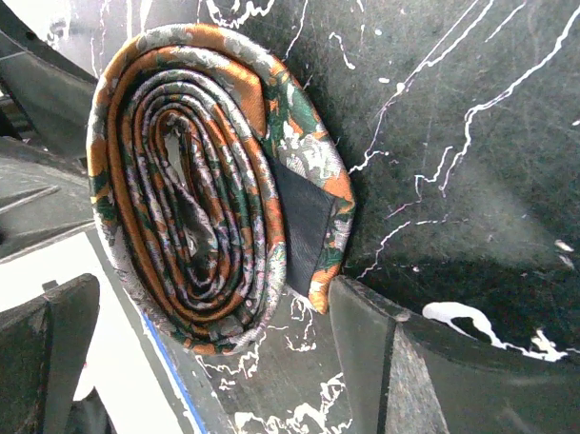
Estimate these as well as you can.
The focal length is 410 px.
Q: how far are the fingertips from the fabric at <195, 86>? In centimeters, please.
Roughly 6.8 centimetres
